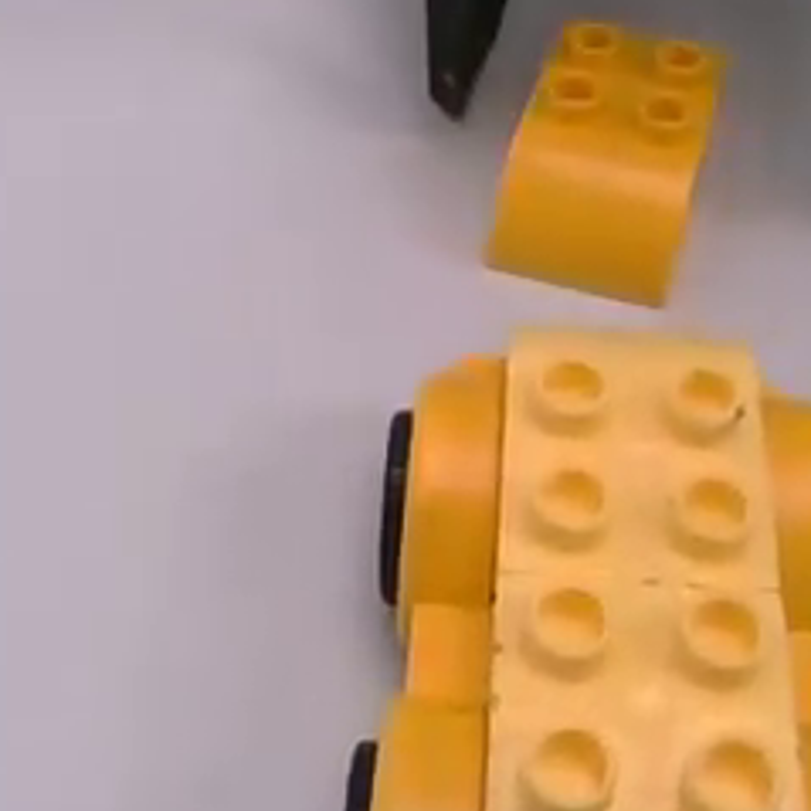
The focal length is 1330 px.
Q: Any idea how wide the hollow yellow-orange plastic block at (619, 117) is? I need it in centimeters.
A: 3.1 cm.
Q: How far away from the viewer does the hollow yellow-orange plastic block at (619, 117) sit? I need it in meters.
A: 0.229 m.
